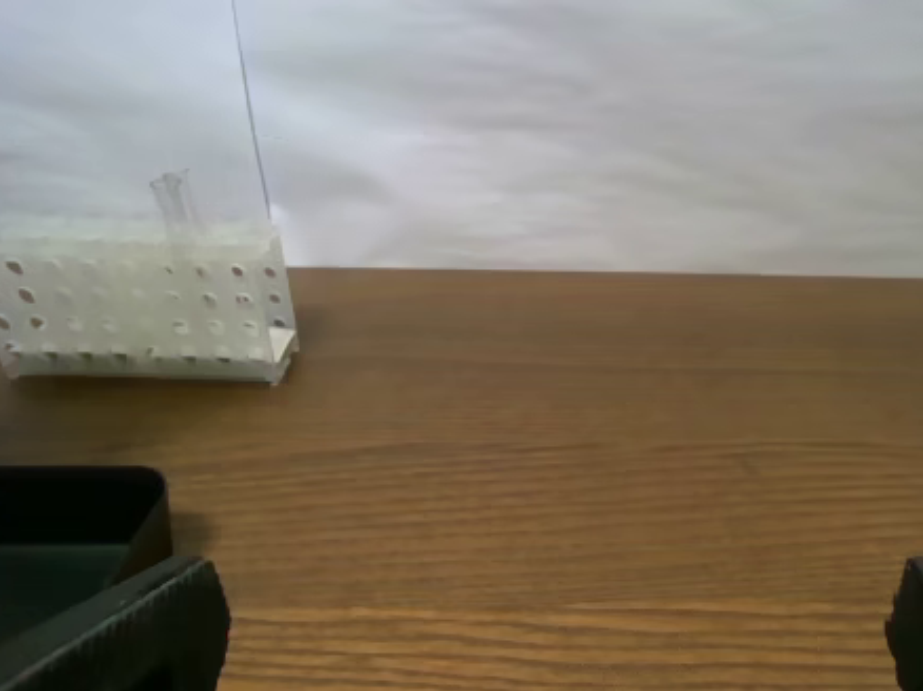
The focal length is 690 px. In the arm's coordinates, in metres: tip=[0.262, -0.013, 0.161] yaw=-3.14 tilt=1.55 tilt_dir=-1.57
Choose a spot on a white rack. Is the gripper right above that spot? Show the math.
White rack: at (125, 312)
Going straight down, the gripper lands: below the image
Gap right in the image ≈ -0.274 m
Gap up in the image ≈ 0.322 m
Image right, in the arm's axes = (cos(yaw), sin(yaw)) = (cos(-3.14), sin(-3.14)) = (-1.000, -0.002)
Image up, in the arm's axes = (-sin(yaw), cos(yaw)) = (0.002, -1.000)
Move = gap right × image right + gap up × image up = -0.274 × (-1.000, -0.002) + 0.322 × (0.002, -1.000) = (0.275, -0.321) m
New position = tip + move = (0.262, -0.013) + (0.275, -0.321) = (0.537, -0.334) m
Distance to move = √(0.275² + (-0.321)²) = 0.423 m
Lined up (within 0.02 m)? 0.423 ≥ 0.02, so no
